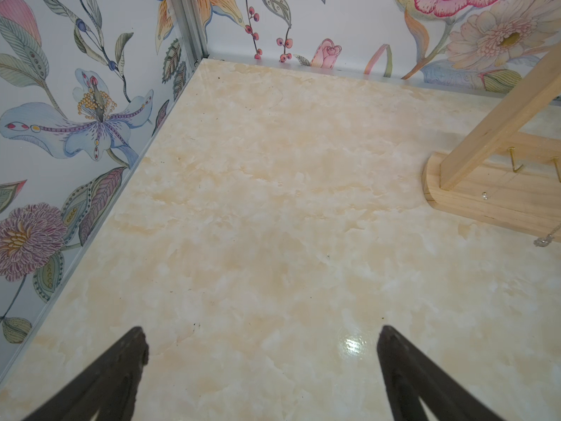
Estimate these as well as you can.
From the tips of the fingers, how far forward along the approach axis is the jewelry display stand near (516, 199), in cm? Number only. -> 21.5
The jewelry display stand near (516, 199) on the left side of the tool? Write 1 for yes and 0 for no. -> 0
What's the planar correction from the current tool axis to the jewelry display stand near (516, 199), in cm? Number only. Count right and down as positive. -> (32.9, 4.3)
